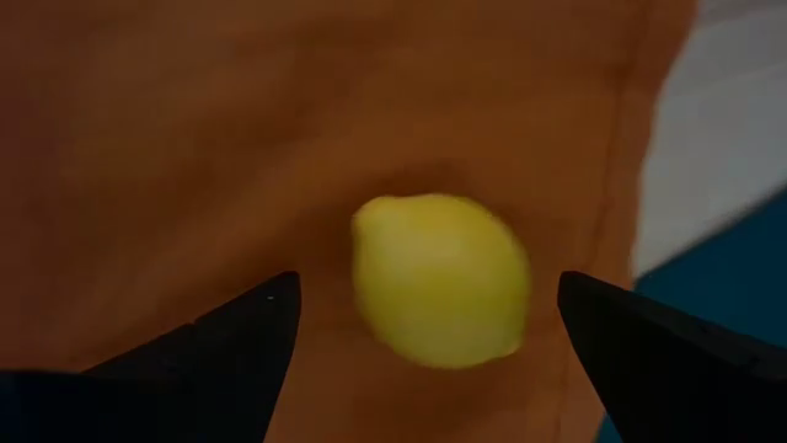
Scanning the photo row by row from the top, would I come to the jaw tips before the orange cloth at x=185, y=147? No
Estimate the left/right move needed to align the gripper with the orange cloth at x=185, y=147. Left by 6.4 cm
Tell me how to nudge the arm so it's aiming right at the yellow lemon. Right by 0.0 cm, up by 1.1 cm
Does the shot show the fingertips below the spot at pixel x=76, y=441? No
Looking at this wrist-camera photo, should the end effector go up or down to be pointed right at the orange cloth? Up
